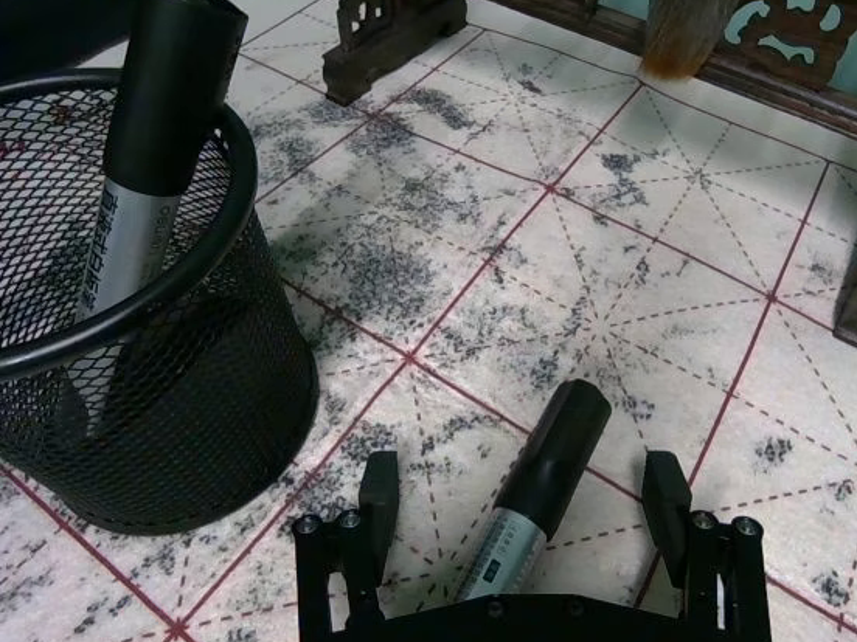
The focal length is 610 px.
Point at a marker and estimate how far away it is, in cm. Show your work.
Pixel: (533, 501)
Endpoints: (507, 484), (564, 512)
Span in pixels = sqrt((564 - 507)^2 + (512 - 484)^2) = 64 px
Physical span: about 1.8 cm
Depth = focal length * physical span / span in pixels = 610 * 1.8 / 64 = 17.2 cm
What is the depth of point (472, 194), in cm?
26.4
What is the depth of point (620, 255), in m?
0.245
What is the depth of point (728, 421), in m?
0.202
